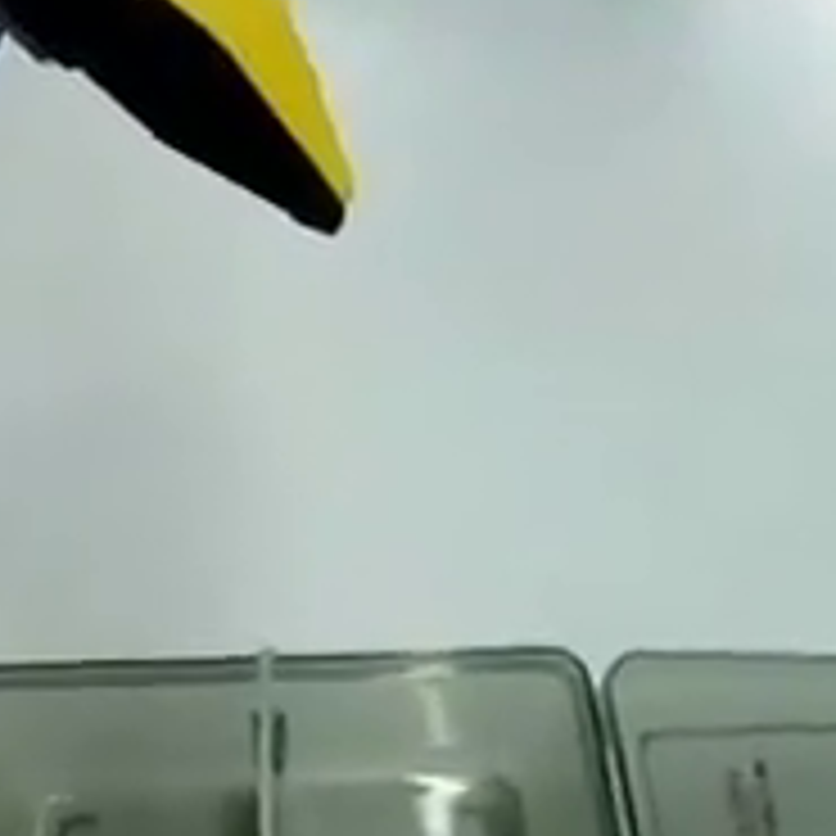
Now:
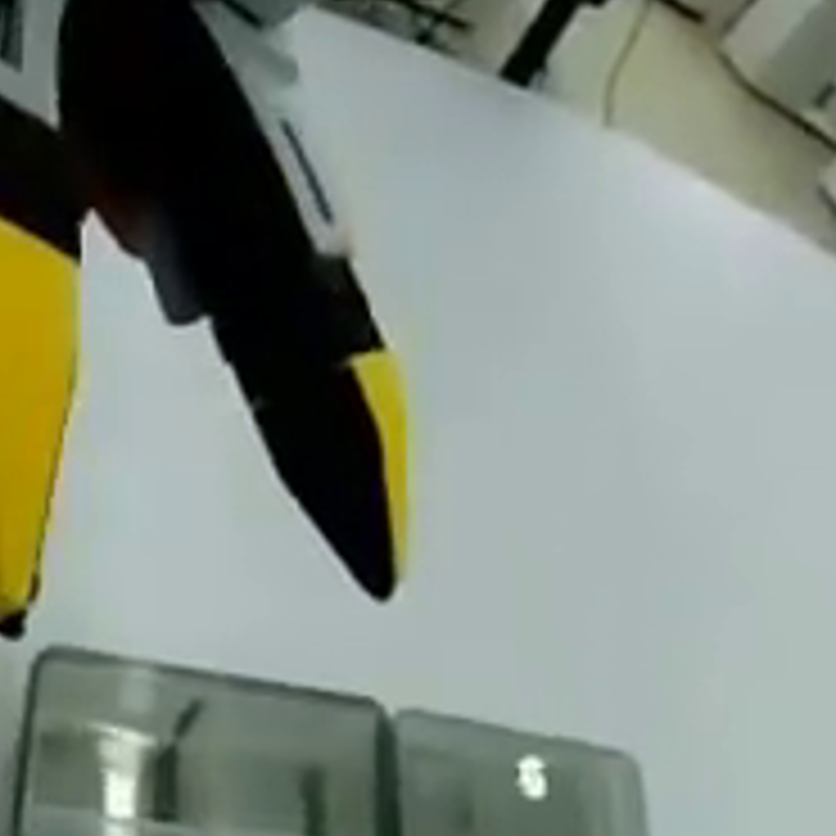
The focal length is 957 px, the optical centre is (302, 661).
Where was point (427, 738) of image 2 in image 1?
[668, 699]
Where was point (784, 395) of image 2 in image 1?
out of view
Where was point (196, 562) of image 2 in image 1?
[282, 520]
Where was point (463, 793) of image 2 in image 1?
[751, 782]
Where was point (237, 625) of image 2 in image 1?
[354, 595]
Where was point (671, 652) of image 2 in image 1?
out of view
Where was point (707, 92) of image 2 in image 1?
out of view
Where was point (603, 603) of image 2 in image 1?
out of view
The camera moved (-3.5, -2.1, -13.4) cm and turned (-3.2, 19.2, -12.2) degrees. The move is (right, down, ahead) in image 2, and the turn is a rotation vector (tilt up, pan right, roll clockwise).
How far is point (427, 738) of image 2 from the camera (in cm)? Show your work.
In image 1: (668, 699)
Lens distortion: too large to triangulate
Estimated depth ≈ 32.6 cm
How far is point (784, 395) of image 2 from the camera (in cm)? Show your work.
In image 1: out of view, so can't triangulate
Estimated depth ≈ 62.5 cm
